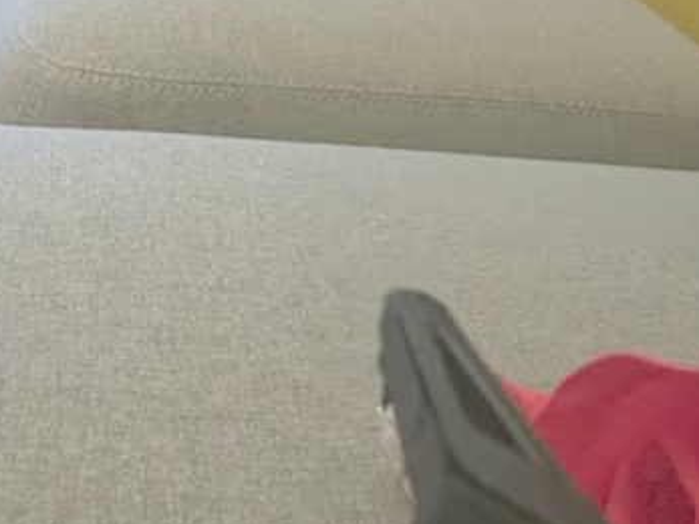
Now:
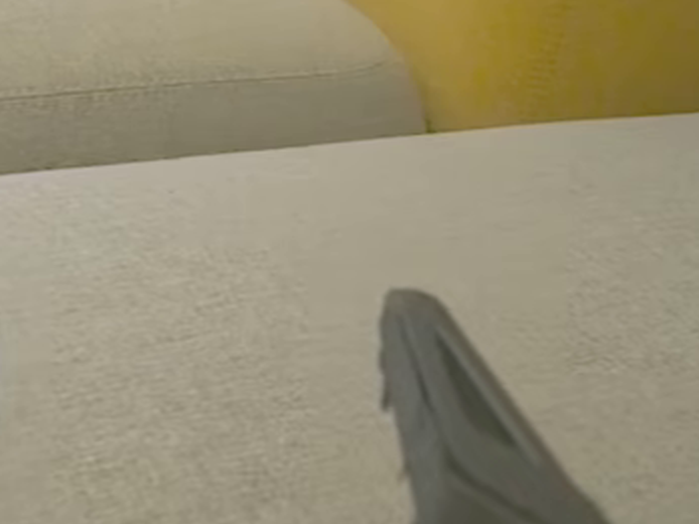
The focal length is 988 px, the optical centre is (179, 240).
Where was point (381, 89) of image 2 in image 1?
out of view
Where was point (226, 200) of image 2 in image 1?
[609, 193]
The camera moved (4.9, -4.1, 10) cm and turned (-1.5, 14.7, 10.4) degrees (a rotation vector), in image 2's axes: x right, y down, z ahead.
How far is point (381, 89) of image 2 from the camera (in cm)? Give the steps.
Match in image 1: out of view, so can't triangulate
Estimated depth ≈ 66.0 cm
